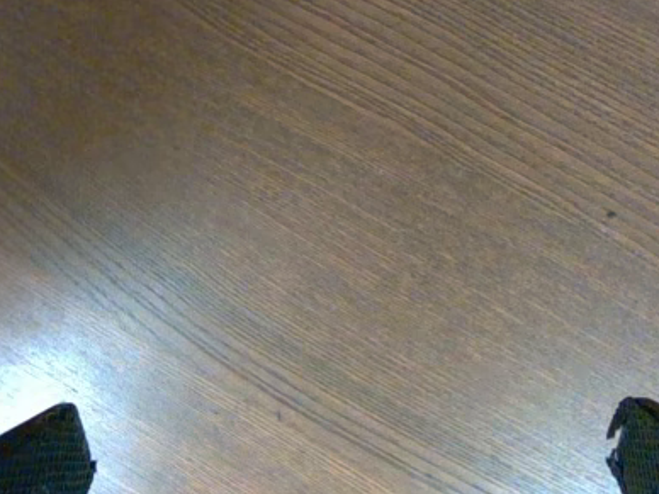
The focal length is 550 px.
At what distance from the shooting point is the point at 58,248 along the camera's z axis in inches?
13.11

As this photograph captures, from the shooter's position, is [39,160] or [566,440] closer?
[566,440]

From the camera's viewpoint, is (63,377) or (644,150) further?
(63,377)

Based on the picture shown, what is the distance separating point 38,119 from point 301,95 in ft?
0.515

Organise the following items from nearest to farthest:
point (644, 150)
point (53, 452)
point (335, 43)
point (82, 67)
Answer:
1. point (53, 452)
2. point (644, 150)
3. point (335, 43)
4. point (82, 67)

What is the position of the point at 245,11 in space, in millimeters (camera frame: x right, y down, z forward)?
(-43, -121, 282)

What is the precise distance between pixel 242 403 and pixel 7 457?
25.3 centimetres

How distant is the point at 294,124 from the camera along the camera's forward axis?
0.286 meters

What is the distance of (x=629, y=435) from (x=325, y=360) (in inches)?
8.78

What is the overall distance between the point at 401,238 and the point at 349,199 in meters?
0.034

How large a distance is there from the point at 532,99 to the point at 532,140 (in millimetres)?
19

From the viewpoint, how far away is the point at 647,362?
26.4cm

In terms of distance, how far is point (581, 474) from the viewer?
282 mm

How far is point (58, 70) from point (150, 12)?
65 millimetres

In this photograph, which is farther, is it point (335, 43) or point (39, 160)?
point (39, 160)

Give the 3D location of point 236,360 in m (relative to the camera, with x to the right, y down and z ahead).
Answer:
(-0.052, 0.064, 0.318)

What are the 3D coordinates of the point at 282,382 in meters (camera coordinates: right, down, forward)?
(-0.026, 0.076, 0.314)

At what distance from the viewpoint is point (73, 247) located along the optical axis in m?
0.330

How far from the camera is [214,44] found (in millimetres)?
289

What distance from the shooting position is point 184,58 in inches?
11.57

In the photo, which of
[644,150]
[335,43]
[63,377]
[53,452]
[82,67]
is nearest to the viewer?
[53,452]

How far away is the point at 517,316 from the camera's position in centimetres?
27.6

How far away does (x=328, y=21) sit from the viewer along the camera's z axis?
273mm
